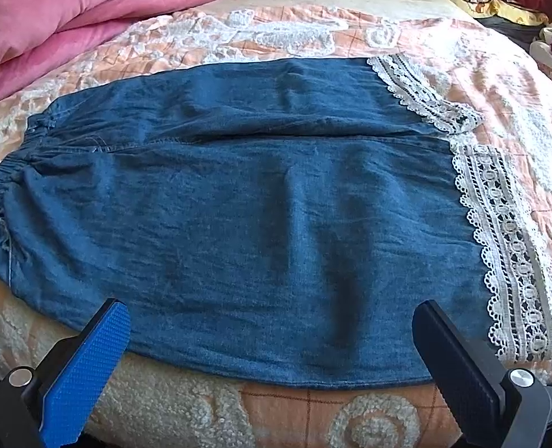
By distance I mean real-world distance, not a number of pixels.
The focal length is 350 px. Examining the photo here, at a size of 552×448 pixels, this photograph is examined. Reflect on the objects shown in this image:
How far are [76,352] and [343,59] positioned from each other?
482 mm

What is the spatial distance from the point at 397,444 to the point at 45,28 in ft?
2.46

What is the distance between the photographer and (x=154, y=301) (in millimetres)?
221

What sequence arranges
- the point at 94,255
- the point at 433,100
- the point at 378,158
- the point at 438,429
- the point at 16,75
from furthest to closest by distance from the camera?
the point at 16,75 → the point at 433,100 → the point at 378,158 → the point at 94,255 → the point at 438,429

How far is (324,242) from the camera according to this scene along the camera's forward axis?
0.772ft

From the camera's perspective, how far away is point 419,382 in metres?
0.18

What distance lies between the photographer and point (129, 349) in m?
0.20

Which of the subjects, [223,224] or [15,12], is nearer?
[223,224]

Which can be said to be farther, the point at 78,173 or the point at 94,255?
the point at 78,173

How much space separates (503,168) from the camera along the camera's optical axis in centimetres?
26.8

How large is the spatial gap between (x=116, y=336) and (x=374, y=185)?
222mm

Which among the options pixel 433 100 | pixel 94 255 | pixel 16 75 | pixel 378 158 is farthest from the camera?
pixel 16 75

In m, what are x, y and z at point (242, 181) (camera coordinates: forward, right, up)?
(0.273, -0.027, 0.033)

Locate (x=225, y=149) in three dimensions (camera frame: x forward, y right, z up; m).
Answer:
(0.295, -0.044, 0.065)

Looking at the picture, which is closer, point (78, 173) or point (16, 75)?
point (78, 173)

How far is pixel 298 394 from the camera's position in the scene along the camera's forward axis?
194mm

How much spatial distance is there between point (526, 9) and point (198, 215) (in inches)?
72.43

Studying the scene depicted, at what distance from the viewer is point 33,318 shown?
222 millimetres

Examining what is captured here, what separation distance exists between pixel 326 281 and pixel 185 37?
0.53 meters

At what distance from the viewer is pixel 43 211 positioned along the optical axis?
0.25 metres

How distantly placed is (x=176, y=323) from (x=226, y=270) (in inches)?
1.91

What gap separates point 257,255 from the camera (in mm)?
232

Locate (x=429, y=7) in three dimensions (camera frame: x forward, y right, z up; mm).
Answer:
(769, 438, 603)
